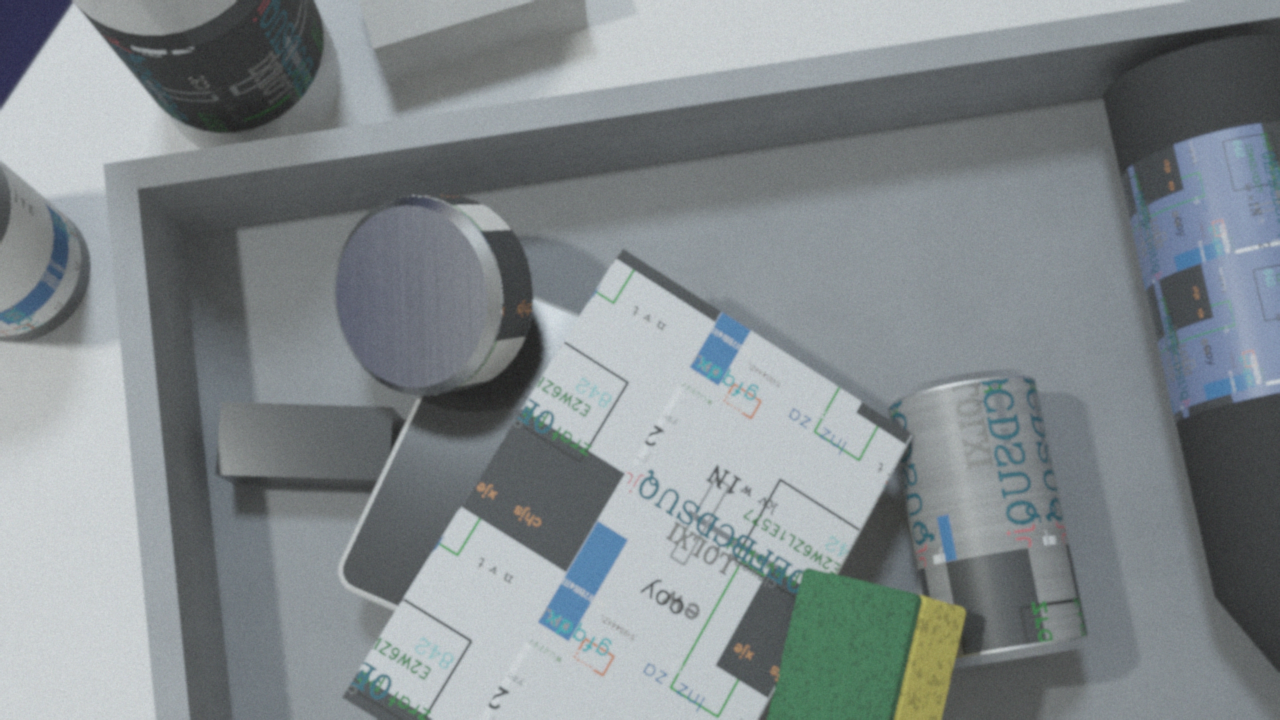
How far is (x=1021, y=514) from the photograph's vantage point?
711mm

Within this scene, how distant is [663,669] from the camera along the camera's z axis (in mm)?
684

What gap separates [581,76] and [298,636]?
0.298 m

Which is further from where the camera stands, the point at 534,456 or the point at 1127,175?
the point at 1127,175

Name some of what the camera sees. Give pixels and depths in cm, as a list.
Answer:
- can (433, 294): 70.8 cm

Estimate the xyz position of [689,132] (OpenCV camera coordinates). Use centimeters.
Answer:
(2.3, -10.5, 77.7)

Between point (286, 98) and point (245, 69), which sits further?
point (286, 98)

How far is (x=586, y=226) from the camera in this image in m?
0.806

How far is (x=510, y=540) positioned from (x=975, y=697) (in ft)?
0.760

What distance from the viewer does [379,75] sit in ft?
2.709

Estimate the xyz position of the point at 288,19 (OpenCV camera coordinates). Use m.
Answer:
(-0.150, -0.146, 0.723)

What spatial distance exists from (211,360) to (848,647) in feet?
1.080

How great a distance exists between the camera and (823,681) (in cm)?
67.9

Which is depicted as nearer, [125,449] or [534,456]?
[534,456]

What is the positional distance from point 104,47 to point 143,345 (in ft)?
0.622

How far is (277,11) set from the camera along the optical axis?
27.81 inches

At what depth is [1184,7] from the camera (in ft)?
2.459

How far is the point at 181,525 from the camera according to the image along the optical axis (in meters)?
0.724
